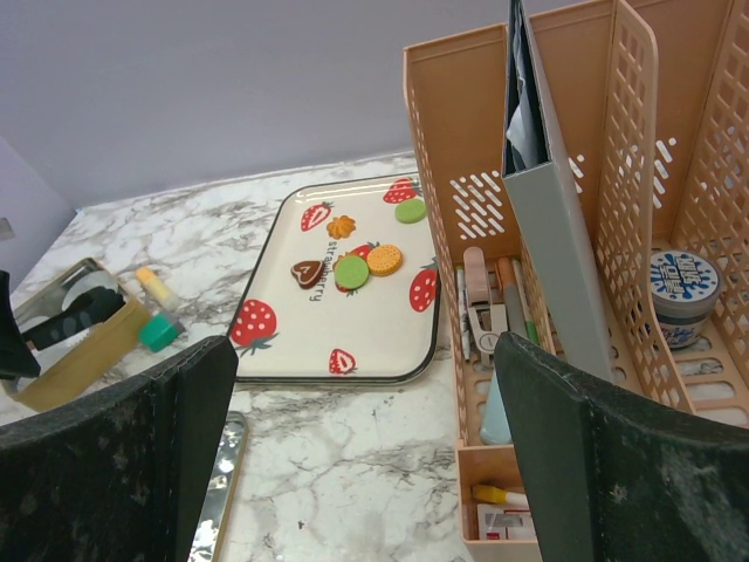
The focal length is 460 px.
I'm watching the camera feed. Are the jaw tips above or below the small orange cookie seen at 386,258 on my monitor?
below
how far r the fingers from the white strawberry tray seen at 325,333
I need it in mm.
408 millimetres
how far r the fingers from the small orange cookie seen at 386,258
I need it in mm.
448 millimetres
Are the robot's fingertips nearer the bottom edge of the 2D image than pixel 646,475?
no
